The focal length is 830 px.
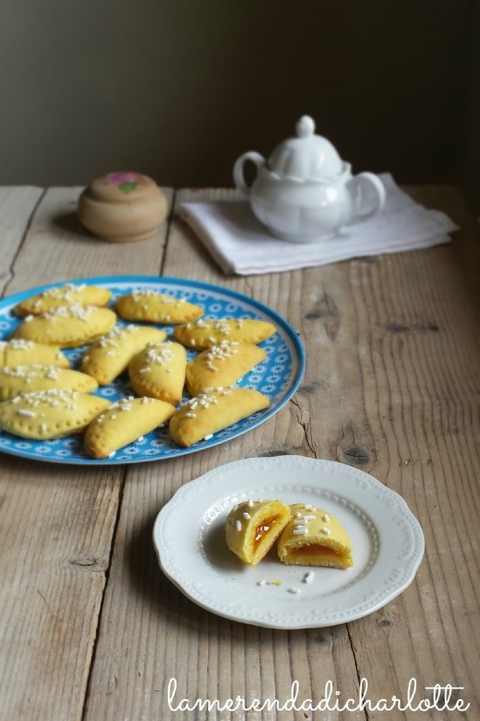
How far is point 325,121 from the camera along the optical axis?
2.26m

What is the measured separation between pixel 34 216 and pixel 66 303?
0.44 meters

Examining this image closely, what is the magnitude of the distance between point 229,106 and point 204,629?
1.80 m

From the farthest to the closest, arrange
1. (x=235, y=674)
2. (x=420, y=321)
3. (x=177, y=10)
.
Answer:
(x=177, y=10), (x=420, y=321), (x=235, y=674)

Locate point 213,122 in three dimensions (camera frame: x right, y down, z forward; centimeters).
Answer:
(-7, -65, 228)

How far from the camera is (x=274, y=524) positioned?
0.78 metres

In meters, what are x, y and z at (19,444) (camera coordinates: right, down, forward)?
(-0.25, 0.09, 0.94)

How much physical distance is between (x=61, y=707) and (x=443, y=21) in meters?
1.96

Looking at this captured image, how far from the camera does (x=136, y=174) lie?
152 cm

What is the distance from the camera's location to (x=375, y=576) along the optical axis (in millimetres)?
733

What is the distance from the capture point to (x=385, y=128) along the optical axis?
7.41 feet

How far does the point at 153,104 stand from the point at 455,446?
161cm

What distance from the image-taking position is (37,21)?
85.1 inches

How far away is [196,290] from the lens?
1.29 metres

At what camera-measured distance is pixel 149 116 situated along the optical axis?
7.47 ft

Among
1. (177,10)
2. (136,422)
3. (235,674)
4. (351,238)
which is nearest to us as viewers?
(235,674)

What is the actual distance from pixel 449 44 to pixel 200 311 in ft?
4.33

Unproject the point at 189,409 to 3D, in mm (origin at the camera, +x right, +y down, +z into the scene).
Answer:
(-58, 56, 955)

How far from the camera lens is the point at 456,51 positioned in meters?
2.13

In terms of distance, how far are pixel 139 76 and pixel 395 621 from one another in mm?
1835

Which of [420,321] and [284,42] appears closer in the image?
[420,321]

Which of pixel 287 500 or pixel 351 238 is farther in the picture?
pixel 351 238

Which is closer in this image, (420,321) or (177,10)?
(420,321)
